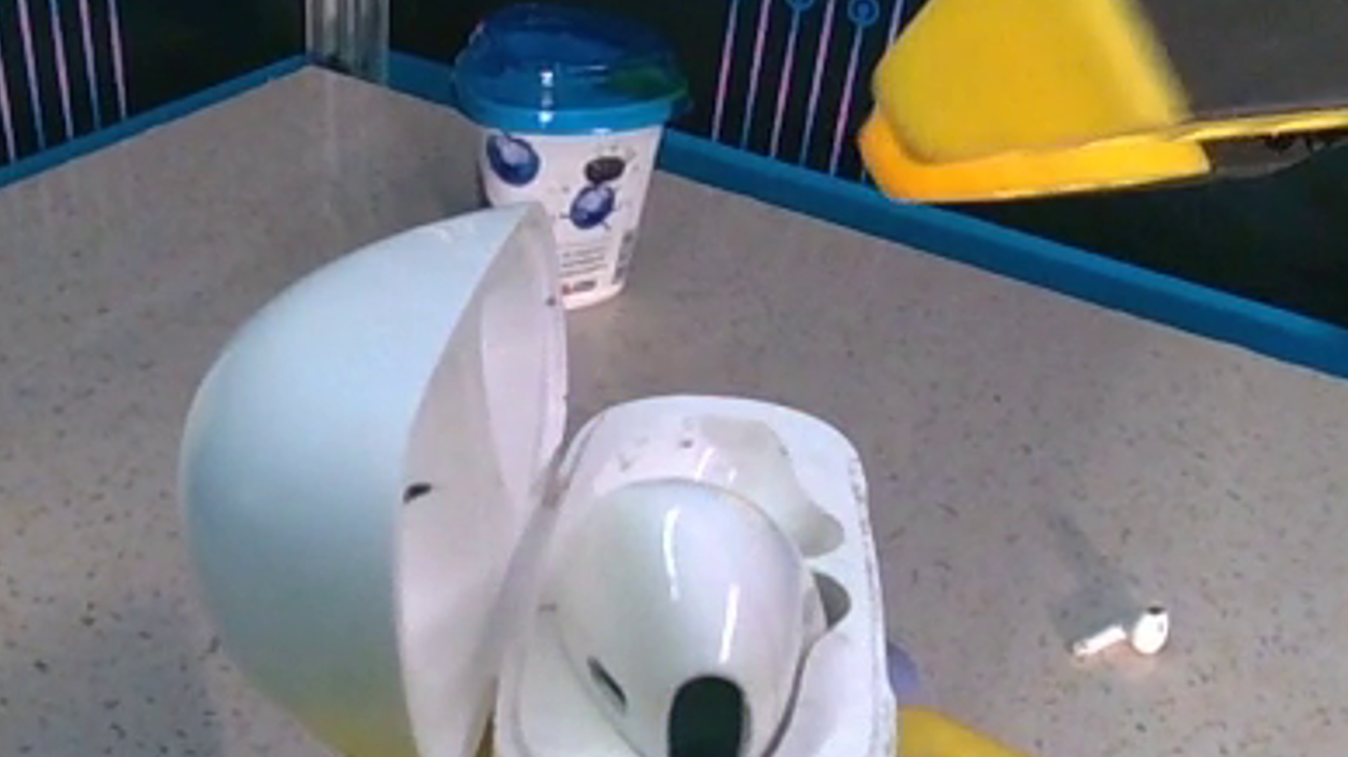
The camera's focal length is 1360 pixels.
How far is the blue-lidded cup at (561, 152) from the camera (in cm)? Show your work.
Actual size ≈ 7.8 cm
Edge pixels: (472, 124), (648, 180)
Size in the image = sqrt((648 - 472)^2 + (180 - 124)^2) = 185 px
Distance from the camera = focal length * actual size / size in the image = 1360 * 7.8 / 185 = 57.3 cm
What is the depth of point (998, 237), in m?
0.731
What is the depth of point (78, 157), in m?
0.698
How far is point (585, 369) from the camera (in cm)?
54.6
